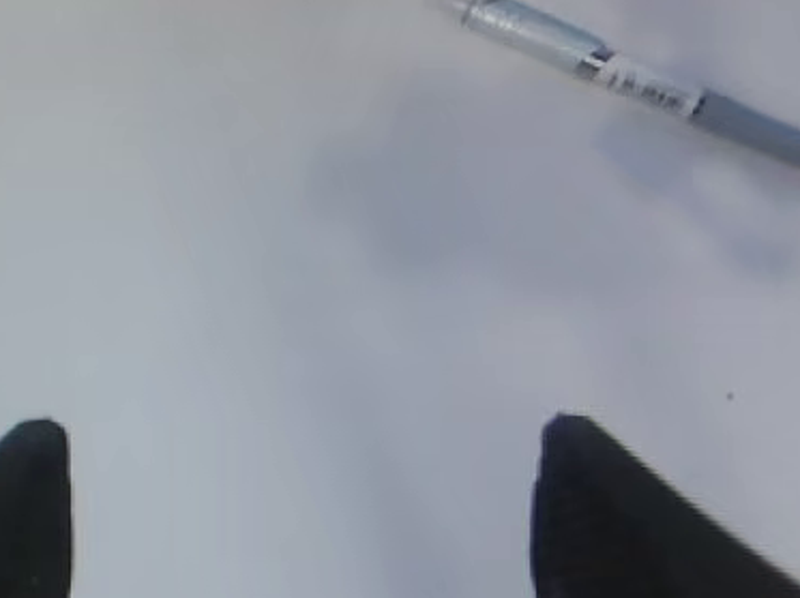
> Please give the horizontal and the vertical move that line up the jaws with the pen at 530,31.
8.1 cm to the right, 0.2 cm up.
> By how much should the gripper move forward to bring its tips level with the pen at 530,31?
26.0 cm.
